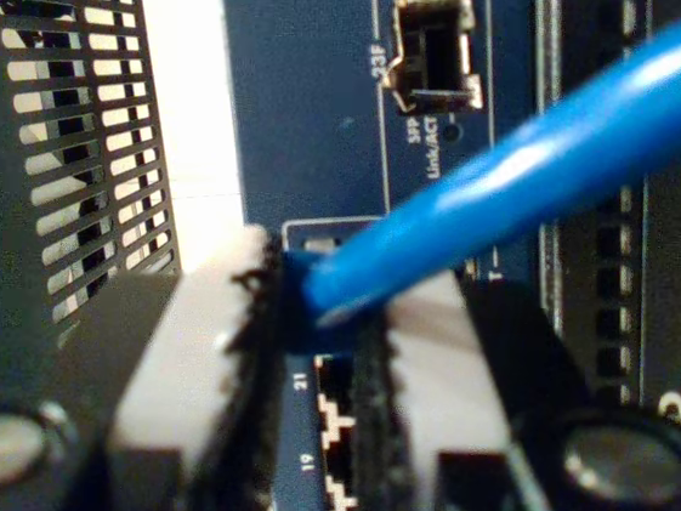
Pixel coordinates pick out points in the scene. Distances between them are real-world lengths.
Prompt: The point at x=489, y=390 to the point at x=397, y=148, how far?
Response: roughly 5 centimeters

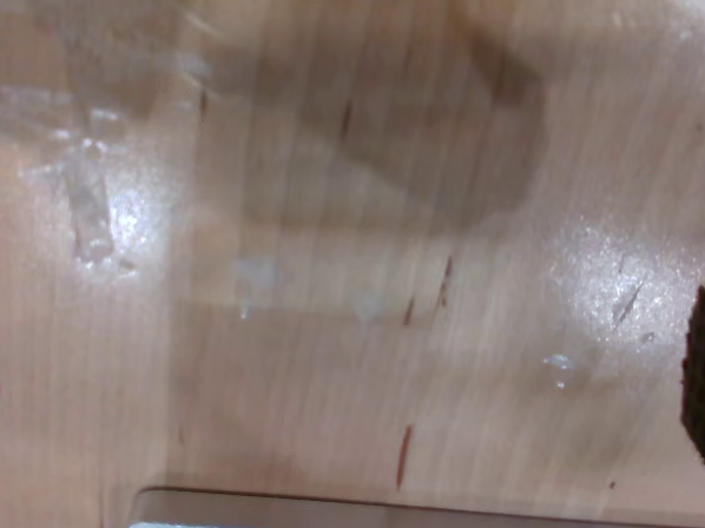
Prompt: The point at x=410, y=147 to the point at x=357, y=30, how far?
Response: roughly 2 centimeters

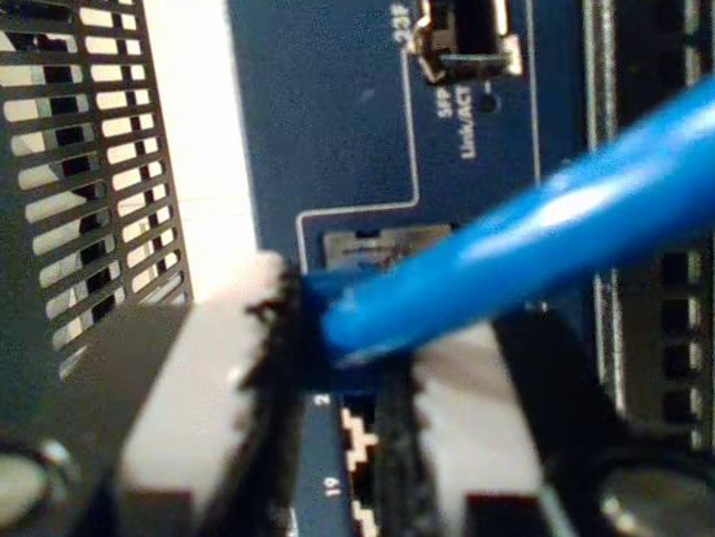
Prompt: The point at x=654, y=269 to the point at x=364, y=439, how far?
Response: roughly 5 centimeters

